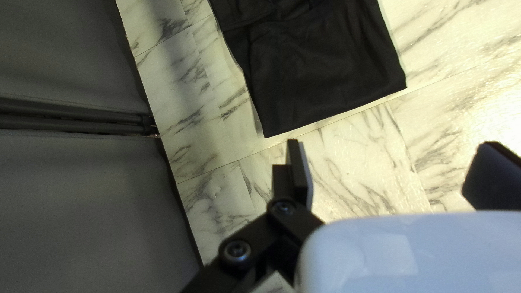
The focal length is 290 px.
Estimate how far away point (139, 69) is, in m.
0.67
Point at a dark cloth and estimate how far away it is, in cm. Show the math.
Pixel: (312, 48)
Endpoints: (242, 69), (381, 16)
Span in pixels = √((381 - 242)² + (69 - 16)²) = 149 px
Actual span ≈ 26.9 cm
Depth = focal length · actual span / span in pixels = 290 · 26.9 / 149 = 52.4 cm
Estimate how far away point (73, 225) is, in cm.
42.5
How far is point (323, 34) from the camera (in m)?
0.54
